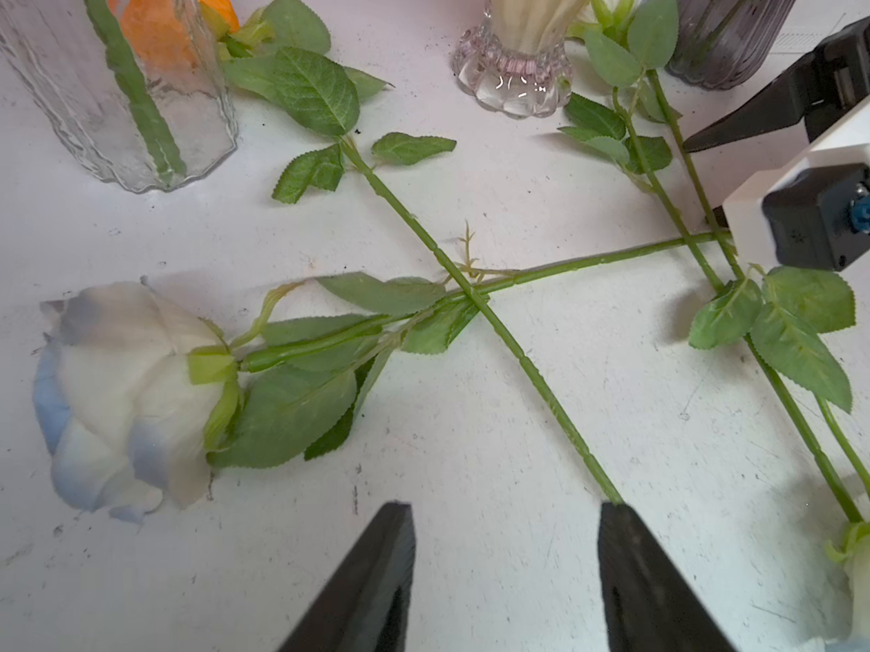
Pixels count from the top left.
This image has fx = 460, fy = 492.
which way to nudge the arm for the leafy stem at (345, 144), left or right Answer: Left.
what sideways move puts the gripper in line with the white-blue rose at (120, 403)? Answer in m. Answer: 0.116 m to the left.
How far ahead, along the approach direction, is the white-blue rose at (120, 403) from the gripper fingers? Answer in m. Answer: 0.046 m.
Teleop check — nudging the hand 0.09 m forward, would it still be short of the leafy stem at (345, 144)? Write 1 for yes and 0 for no. Answer: 1
